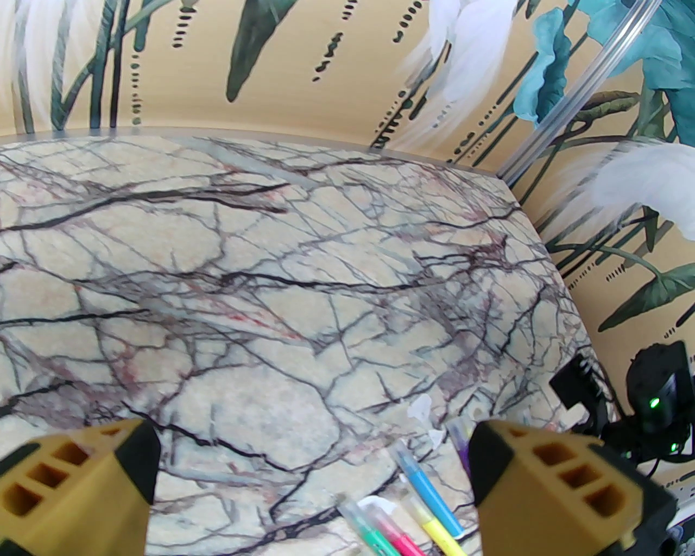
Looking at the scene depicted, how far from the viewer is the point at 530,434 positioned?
2.83 inches

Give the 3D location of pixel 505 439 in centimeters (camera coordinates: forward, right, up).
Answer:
(7.2, 4.7, -4.3)

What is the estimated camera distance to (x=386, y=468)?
0.922ft

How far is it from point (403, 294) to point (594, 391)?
0.249m

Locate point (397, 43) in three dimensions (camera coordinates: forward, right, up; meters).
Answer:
(0.413, 0.111, 0.304)

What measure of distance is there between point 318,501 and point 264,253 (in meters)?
0.237

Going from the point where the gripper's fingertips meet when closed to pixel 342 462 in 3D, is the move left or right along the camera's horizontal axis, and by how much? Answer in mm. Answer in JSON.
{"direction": "right", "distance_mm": 28}

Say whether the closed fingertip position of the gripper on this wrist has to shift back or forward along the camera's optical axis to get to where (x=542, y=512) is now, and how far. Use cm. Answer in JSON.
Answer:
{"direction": "back", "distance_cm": 4.1}

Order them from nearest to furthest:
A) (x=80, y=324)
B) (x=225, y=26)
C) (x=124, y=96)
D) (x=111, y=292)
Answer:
(x=80, y=324)
(x=111, y=292)
(x=225, y=26)
(x=124, y=96)

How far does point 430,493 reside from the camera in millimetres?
267

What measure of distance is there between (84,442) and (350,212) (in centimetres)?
40.6

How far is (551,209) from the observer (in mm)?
690

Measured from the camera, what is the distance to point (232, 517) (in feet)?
0.699

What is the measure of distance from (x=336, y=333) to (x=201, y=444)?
0.536 ft

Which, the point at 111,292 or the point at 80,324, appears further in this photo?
the point at 111,292

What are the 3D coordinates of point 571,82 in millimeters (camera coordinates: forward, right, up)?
(542, 555, 399)

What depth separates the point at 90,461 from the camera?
61 millimetres

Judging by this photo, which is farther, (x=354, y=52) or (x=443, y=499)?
(x=354, y=52)

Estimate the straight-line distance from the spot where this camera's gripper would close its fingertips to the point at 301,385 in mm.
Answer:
213

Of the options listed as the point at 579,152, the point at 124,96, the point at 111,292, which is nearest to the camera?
the point at 111,292

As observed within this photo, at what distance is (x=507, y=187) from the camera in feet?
2.392

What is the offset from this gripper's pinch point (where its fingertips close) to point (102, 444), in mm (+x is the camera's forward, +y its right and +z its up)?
(-23, -47, 2)

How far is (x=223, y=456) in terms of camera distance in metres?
0.239

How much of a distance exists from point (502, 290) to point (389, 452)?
0.326 meters

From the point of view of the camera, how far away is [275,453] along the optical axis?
25.6 centimetres

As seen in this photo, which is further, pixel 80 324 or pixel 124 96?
pixel 124 96

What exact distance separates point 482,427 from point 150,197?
35.2cm
